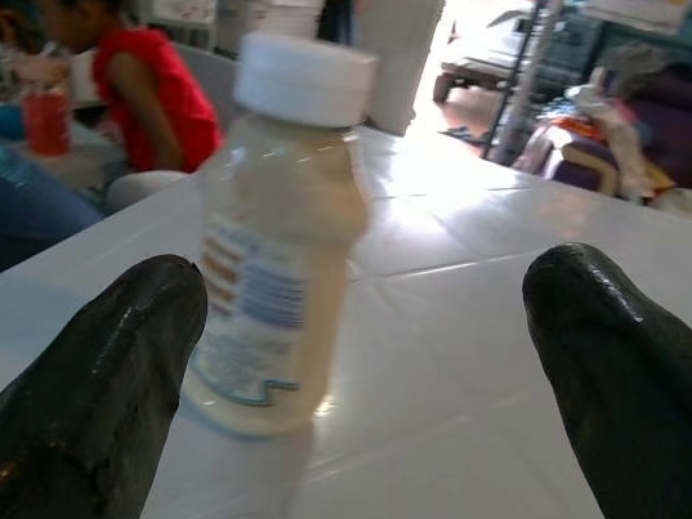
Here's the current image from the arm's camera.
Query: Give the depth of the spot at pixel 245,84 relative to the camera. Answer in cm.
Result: 15.2 cm
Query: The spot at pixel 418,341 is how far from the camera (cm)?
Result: 27.8 cm
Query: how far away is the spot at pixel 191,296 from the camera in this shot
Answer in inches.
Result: 3.7 in
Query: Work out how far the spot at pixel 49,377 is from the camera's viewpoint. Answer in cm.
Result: 6.2 cm
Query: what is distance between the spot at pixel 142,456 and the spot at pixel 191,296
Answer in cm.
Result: 3.0 cm
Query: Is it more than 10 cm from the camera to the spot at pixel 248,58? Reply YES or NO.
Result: YES
